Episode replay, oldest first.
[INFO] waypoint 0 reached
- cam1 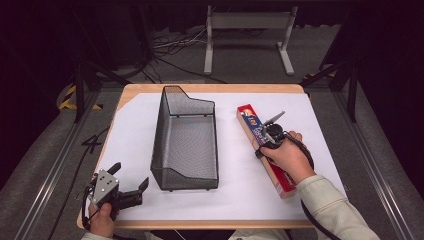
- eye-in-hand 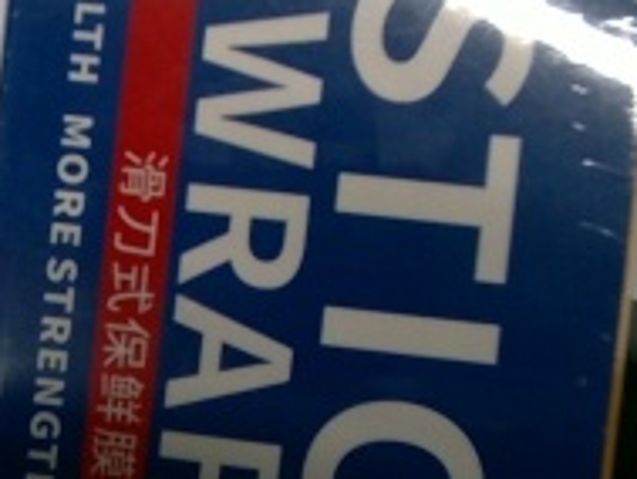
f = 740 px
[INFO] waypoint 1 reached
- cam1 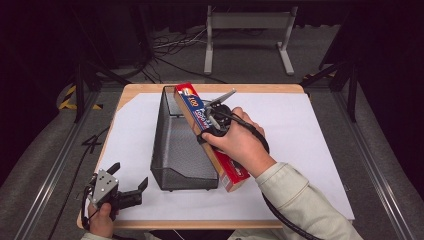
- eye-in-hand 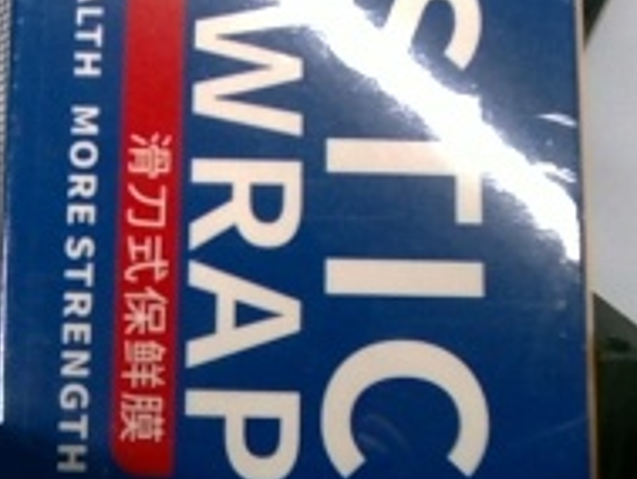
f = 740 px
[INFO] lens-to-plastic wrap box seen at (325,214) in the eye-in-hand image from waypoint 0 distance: 5.9 cm
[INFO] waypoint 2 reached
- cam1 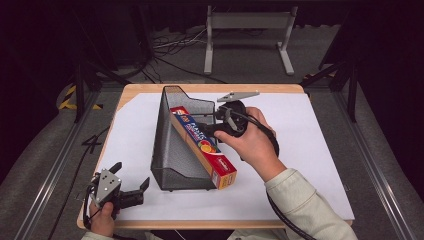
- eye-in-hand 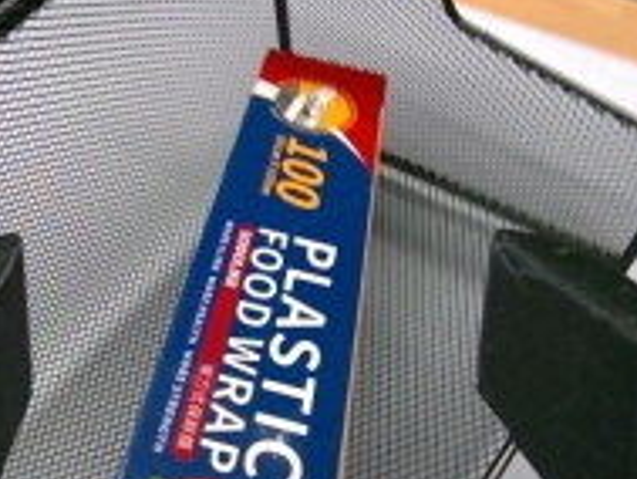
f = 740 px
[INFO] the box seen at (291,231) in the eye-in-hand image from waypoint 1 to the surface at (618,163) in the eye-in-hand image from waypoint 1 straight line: 21.1 cm
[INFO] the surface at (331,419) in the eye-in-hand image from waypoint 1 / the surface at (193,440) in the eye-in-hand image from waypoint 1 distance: 1.3 cm
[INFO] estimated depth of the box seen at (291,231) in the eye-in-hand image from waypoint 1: 6.9 cm
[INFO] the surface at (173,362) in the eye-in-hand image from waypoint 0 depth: 6.0 cm
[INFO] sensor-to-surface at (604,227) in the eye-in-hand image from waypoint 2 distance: 31.2 cm
